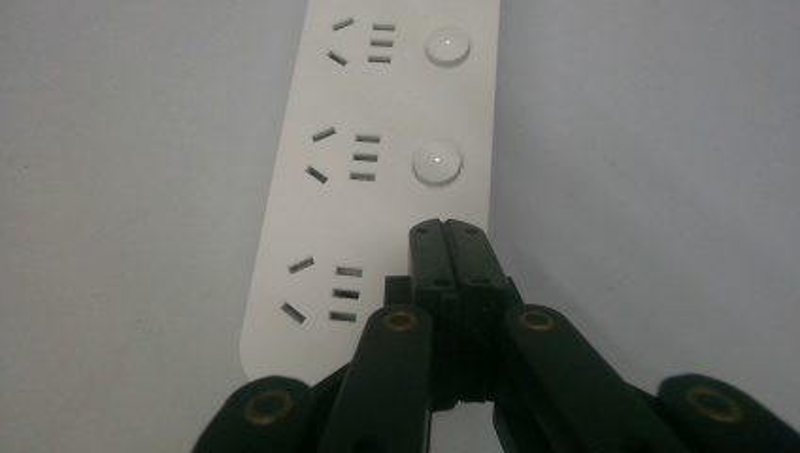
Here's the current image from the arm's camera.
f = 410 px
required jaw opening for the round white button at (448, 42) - 0.013 m
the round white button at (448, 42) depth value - 0.129 m
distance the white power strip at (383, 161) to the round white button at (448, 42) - 0.044 m
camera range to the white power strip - 0.122 m
